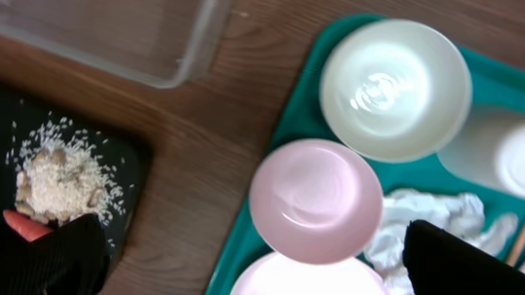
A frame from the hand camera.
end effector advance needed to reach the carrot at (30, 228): 21 cm
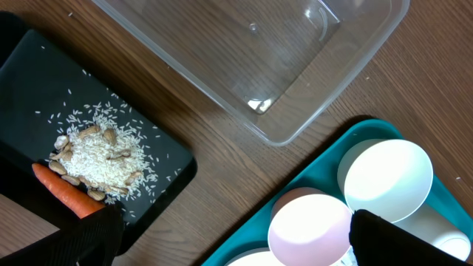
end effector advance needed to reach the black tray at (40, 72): 22 cm
